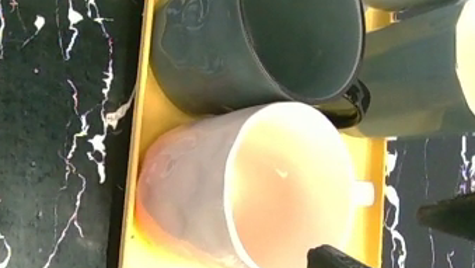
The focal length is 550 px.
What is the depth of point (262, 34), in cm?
34.4
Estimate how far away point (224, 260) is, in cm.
25.0
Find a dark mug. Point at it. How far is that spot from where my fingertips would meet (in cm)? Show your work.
Where the fingertips would meet: at (153, 253), depth ≈ 14.9 cm
Dark mug: at (264, 16), depth ≈ 33.5 cm
Ahead = object depth − fingertip depth = 33.5 − 14.9 = 18.6 cm
Right of the fingertips ≈ 6.6 cm
Down from the fingertips ≈ -12.1 cm
Total distance = √(ahead² + right² + down²) = √(18.6² + 6.6² + (-12.1)²) = 23.2 cm
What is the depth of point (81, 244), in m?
0.296
